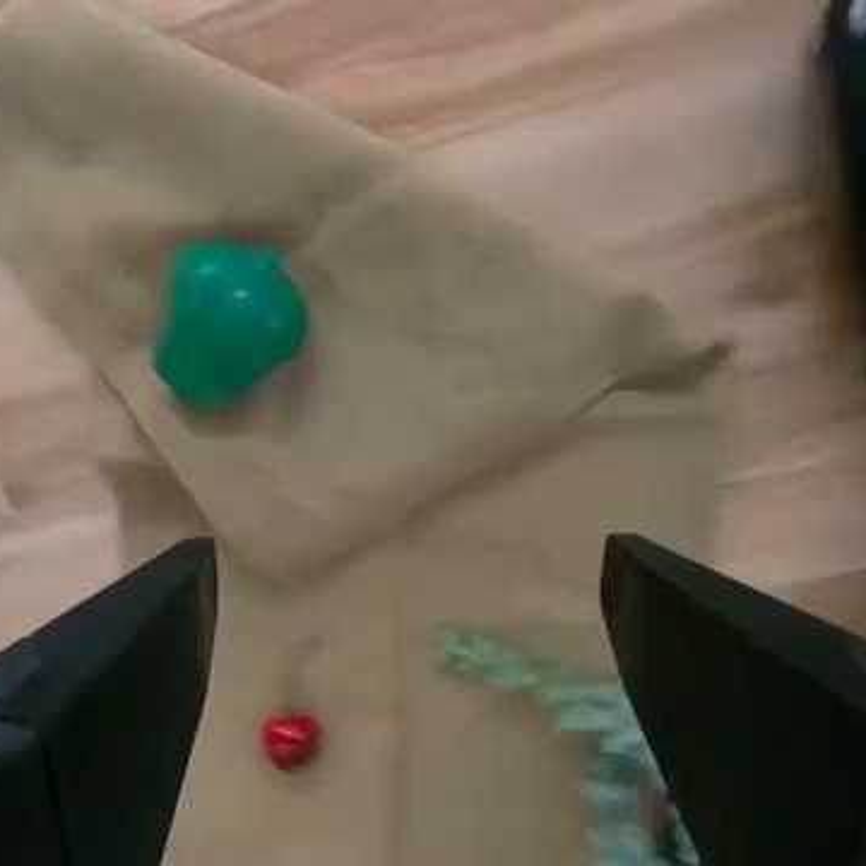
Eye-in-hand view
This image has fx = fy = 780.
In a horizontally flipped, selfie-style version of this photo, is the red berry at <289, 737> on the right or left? right
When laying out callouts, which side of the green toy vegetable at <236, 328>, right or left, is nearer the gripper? right
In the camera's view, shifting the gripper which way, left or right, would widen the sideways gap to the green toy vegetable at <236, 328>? right
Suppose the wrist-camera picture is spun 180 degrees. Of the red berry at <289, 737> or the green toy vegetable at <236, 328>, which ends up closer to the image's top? the red berry
